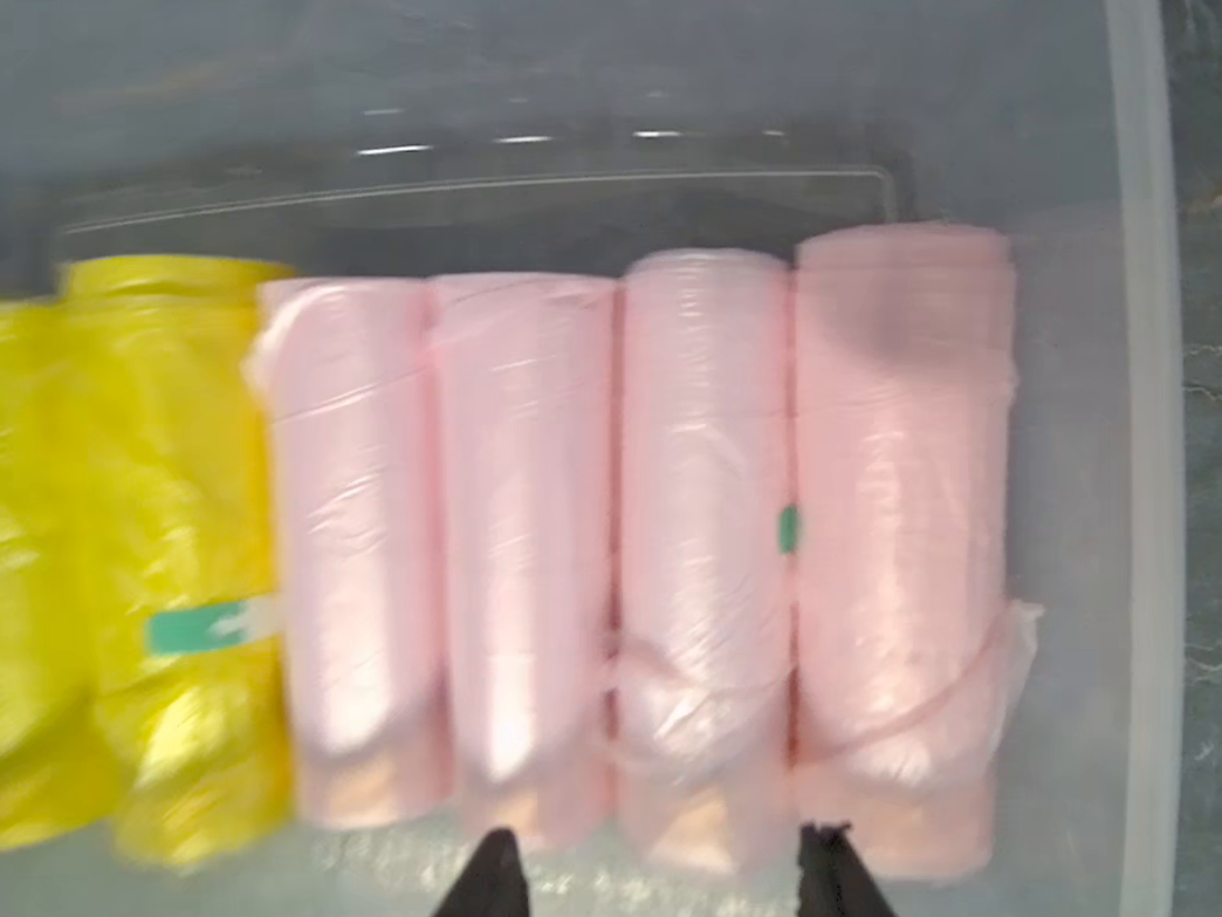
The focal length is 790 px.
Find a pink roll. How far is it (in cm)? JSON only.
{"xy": [521, 332], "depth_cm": 17.1}
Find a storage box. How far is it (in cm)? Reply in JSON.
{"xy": [536, 74], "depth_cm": 21.5}
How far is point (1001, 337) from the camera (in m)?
0.161
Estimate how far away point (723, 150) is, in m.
0.213
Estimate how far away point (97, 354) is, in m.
0.179
